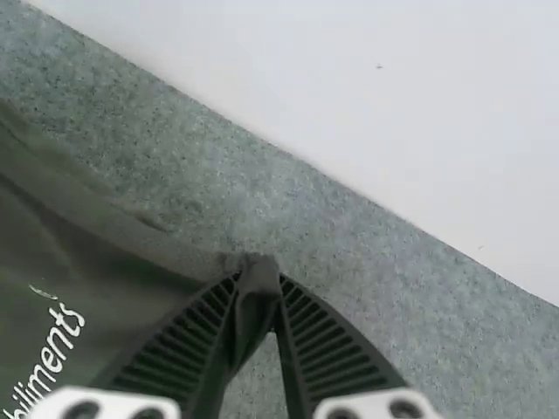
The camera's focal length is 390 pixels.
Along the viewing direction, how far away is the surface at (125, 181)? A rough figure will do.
30 cm
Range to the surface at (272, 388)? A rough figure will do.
30 cm
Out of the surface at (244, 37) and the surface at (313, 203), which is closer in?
The surface at (244, 37)
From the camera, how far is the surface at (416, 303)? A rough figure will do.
39 cm
